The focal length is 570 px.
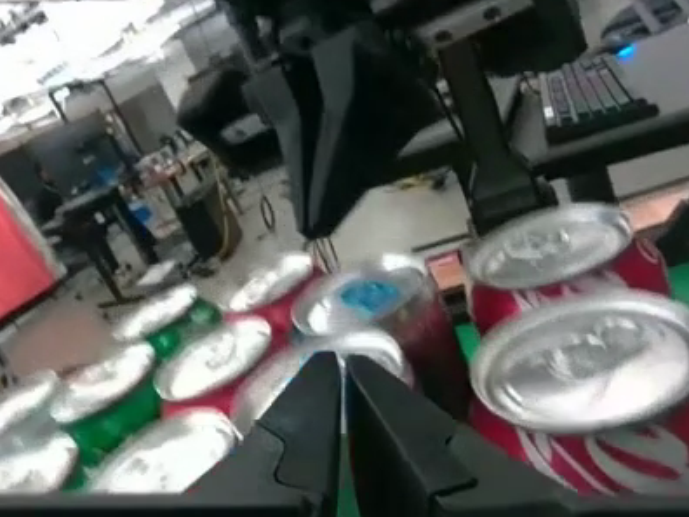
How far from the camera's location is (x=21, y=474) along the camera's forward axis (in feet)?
0.63

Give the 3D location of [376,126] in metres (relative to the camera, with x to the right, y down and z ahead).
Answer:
(0.013, -0.055, 0.241)

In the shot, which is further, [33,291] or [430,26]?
[33,291]

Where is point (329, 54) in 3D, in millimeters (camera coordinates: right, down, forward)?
(-7, -81, 228)

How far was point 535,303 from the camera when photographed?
0.594ft

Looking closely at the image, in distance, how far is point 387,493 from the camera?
76mm

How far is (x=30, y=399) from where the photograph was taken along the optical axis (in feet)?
0.89

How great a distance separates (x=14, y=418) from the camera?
10.05 inches

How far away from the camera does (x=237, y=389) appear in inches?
8.22

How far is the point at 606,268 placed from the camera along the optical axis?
178 millimetres

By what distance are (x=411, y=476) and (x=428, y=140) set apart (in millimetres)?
984

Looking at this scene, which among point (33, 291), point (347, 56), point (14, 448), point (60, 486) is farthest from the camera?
point (33, 291)

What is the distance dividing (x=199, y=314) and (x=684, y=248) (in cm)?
55.3

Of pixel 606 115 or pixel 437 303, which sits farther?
pixel 606 115

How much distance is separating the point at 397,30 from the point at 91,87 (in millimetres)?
5298

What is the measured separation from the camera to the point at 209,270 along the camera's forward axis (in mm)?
4527

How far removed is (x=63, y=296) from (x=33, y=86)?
6.658 feet

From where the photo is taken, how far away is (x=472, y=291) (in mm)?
203

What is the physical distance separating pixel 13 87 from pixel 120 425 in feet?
17.45

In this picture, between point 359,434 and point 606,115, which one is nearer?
point 359,434

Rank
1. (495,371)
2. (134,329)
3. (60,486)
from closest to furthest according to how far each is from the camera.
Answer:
(495,371) → (60,486) → (134,329)

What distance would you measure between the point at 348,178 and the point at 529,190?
1.444ft

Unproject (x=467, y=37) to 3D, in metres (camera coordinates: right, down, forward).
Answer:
(0.048, -0.088, 0.234)
